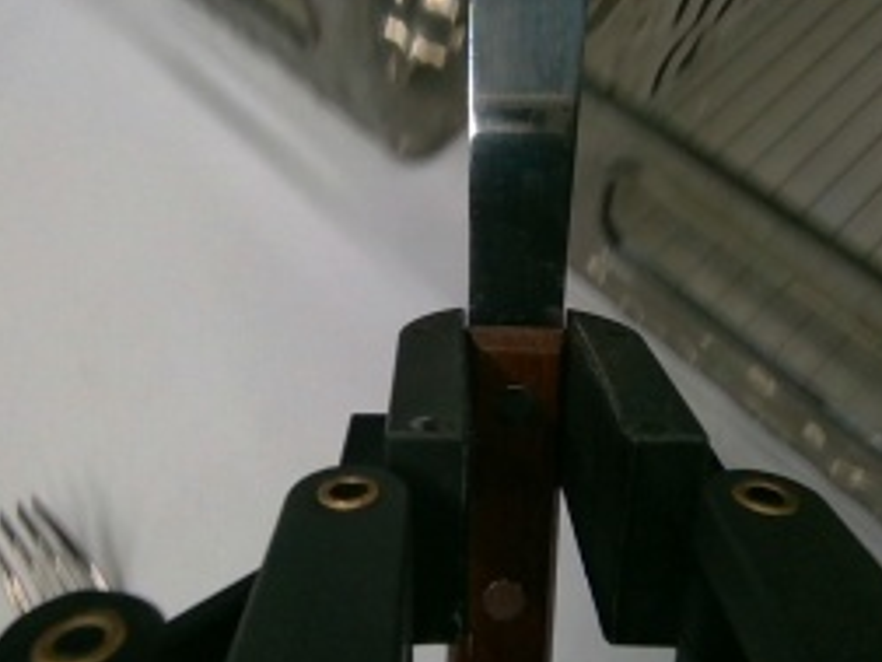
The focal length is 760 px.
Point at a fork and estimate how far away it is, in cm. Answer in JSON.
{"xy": [43, 565], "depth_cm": 19.9}
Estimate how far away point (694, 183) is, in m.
0.144
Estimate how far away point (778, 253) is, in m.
0.138
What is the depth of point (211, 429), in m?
0.211
